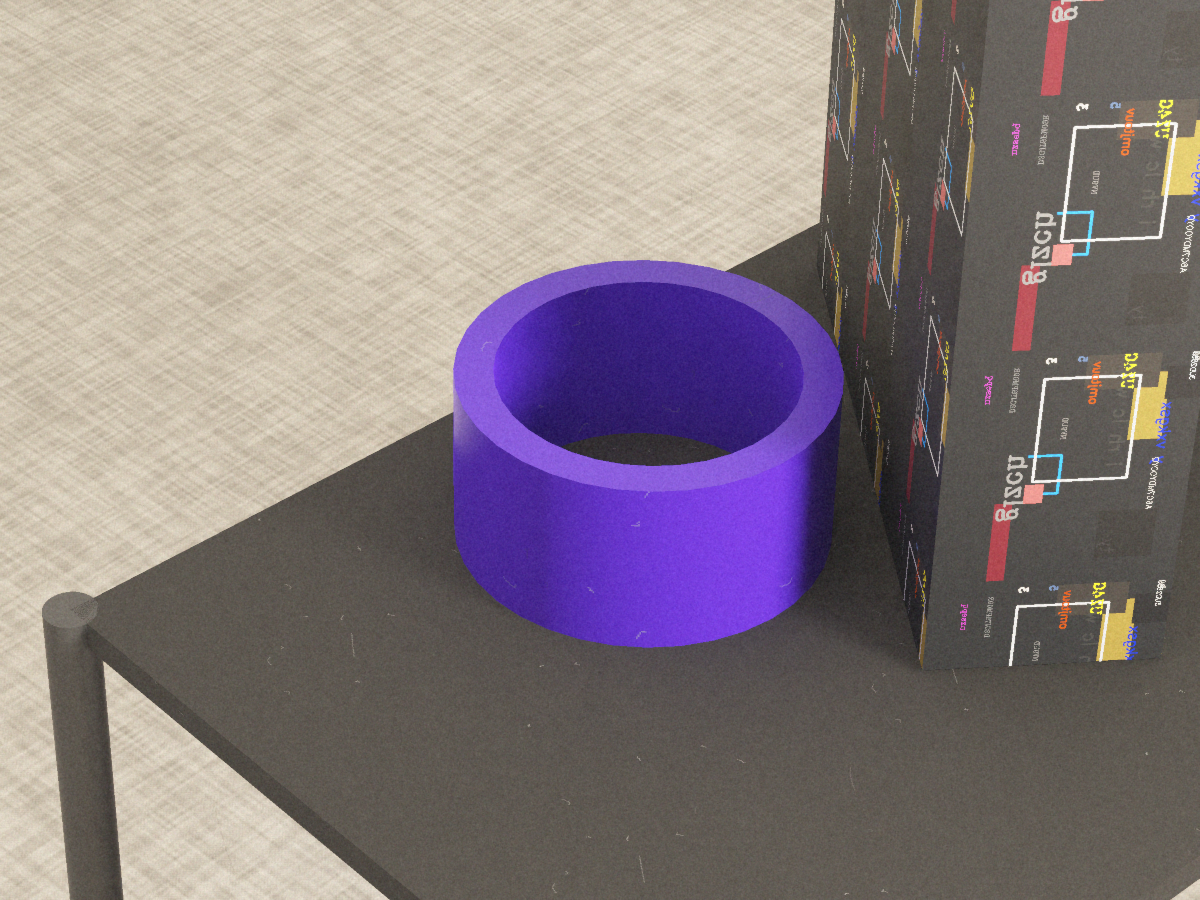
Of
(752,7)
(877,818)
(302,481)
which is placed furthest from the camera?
(752,7)

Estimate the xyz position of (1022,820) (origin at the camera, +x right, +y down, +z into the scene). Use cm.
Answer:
(9.7, 8.5, 81.6)

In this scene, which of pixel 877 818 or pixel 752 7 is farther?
pixel 752 7

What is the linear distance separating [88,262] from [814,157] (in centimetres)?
33.1

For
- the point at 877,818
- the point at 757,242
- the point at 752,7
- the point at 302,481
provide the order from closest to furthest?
1. the point at 877,818
2. the point at 302,481
3. the point at 757,242
4. the point at 752,7

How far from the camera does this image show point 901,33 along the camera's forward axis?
845mm

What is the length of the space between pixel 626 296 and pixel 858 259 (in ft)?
0.208

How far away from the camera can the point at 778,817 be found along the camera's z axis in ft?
2.675

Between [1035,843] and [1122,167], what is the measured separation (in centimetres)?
15.6

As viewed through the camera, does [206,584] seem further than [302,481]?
No

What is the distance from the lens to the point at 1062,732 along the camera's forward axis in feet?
2.757

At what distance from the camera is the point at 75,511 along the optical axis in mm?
1399

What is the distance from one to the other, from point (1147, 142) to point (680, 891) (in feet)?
0.640

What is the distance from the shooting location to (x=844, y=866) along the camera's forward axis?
803 mm

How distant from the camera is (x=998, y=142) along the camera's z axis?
2.509ft

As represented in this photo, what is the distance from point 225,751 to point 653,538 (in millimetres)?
112

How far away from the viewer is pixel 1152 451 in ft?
2.695

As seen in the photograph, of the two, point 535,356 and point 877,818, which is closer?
point 877,818

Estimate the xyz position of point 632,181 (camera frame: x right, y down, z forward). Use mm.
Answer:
(15, -120, 1595)

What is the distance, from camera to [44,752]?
1288mm

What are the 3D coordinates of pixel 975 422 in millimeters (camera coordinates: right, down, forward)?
(86, -6, 811)

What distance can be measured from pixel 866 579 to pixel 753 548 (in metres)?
0.044

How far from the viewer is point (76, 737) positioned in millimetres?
885
